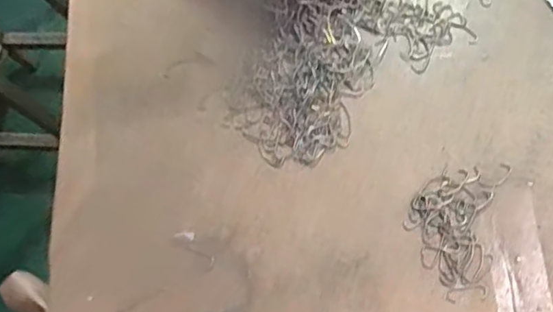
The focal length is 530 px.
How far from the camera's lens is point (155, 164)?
0.524 m

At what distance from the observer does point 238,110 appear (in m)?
0.529

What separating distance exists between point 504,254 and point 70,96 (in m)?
0.433

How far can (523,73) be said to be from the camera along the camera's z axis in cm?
46.5

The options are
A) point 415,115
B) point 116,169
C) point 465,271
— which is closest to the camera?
point 465,271

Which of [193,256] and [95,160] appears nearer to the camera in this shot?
[193,256]

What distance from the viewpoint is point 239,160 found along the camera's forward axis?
508mm

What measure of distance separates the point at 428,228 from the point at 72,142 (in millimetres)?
338

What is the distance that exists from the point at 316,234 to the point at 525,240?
178 mm

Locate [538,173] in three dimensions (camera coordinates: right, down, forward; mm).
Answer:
(227, 14, 424)

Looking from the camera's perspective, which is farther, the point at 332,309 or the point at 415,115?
the point at 415,115

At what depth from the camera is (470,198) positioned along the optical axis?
1.416 feet

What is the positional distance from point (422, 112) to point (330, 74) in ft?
0.317

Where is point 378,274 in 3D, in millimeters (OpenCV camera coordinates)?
(85, 99, 431)

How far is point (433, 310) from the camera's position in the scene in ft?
1.333

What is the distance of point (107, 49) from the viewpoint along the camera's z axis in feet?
1.926

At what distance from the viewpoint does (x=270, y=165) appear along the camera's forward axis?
49.6 centimetres

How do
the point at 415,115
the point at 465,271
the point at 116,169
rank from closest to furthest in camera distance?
the point at 465,271, the point at 415,115, the point at 116,169

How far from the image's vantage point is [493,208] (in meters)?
0.423

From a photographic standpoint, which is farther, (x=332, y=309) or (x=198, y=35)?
(x=198, y=35)

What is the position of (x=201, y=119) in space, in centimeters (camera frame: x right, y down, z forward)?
(-6.5, -3.3, 53.6)

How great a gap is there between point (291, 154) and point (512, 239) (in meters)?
0.210
